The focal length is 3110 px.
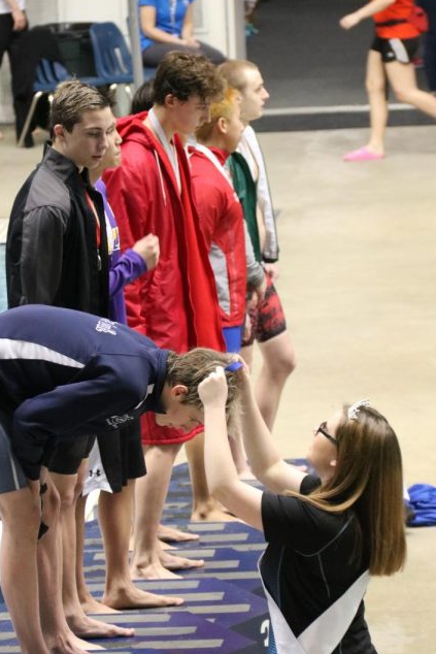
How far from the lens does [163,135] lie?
31.0 ft

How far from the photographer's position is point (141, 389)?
6.70 meters

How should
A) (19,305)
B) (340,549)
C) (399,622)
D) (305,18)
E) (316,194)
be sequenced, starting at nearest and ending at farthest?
1. (340,549)
2. (19,305)
3. (399,622)
4. (316,194)
5. (305,18)

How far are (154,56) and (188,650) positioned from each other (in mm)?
18870

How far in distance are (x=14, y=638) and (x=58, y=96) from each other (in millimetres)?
1406

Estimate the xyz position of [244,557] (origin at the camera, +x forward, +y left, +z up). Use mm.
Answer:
(9113, -79, -676)

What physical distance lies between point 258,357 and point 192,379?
911cm

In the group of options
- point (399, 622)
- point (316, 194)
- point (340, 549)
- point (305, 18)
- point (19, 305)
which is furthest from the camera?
point (305, 18)

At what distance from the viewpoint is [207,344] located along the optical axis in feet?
32.0

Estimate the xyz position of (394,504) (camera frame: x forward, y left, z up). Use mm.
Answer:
(6379, -362, -365)

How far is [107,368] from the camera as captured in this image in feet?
21.9

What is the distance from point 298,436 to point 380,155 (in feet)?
40.6

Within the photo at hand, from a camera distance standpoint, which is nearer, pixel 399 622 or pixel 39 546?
pixel 39 546

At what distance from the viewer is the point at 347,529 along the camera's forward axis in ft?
20.8

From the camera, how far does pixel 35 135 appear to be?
2850 centimetres

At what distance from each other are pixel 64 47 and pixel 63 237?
1961 centimetres

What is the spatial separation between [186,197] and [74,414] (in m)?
2.99

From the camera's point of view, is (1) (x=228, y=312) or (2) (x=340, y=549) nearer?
(2) (x=340, y=549)

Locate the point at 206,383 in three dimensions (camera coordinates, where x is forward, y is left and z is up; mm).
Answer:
(6753, 25, -122)

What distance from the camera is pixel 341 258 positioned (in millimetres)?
19574

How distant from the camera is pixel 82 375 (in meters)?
6.72

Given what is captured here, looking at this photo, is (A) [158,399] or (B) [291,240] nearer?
(A) [158,399]

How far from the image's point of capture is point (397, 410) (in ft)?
45.7
